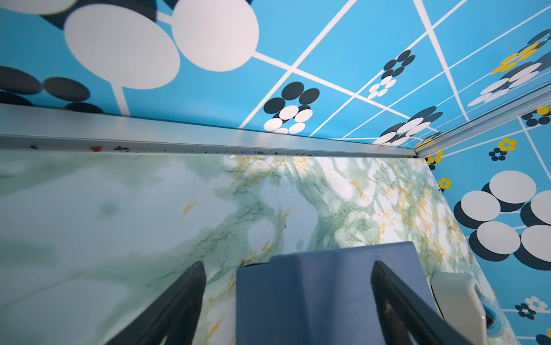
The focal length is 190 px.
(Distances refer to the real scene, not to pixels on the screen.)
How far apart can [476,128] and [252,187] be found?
0.64 m

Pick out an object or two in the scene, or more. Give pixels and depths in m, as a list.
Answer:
- box (298, 298): 0.086 m
- white-grey tape dispenser (456, 298): 0.280 m

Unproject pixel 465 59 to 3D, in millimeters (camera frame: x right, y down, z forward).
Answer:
(235, -124, 256)

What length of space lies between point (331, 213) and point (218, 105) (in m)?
0.17

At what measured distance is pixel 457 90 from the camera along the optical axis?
1.104 feet

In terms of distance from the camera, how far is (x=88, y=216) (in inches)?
4.21

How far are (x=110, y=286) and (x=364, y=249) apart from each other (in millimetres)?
143

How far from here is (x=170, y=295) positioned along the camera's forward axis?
0.228 feet

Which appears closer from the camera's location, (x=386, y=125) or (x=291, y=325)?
(x=291, y=325)

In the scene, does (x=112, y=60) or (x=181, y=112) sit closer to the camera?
(x=112, y=60)

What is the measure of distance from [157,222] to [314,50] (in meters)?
0.17

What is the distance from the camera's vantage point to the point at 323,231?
0.694ft

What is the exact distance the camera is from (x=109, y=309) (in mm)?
99

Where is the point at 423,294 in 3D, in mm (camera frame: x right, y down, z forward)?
(99, 92, 141)

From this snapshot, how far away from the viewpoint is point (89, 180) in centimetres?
11.3

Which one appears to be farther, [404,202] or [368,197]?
[404,202]

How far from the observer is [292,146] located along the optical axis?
266 millimetres

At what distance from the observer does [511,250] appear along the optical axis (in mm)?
489
